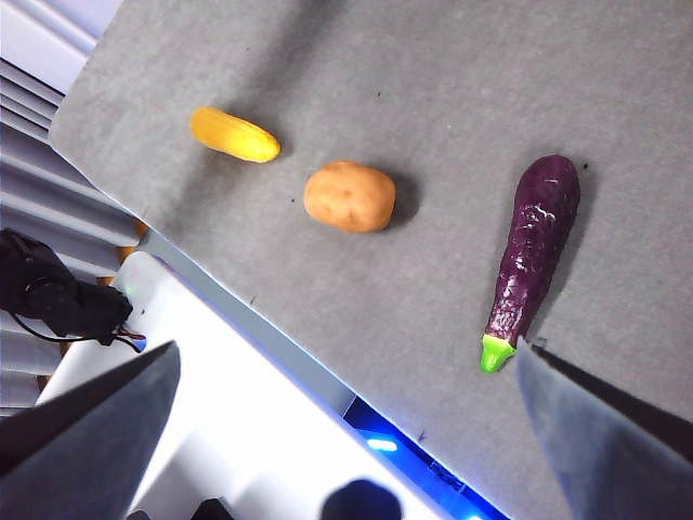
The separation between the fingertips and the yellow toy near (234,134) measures 44 cm.
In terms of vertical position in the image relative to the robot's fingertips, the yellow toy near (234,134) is further up.
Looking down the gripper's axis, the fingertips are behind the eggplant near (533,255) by 21 cm.
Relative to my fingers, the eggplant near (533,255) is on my right.
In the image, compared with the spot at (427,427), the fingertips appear higher.
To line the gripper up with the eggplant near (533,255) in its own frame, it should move 13 cm right and 5 cm down.
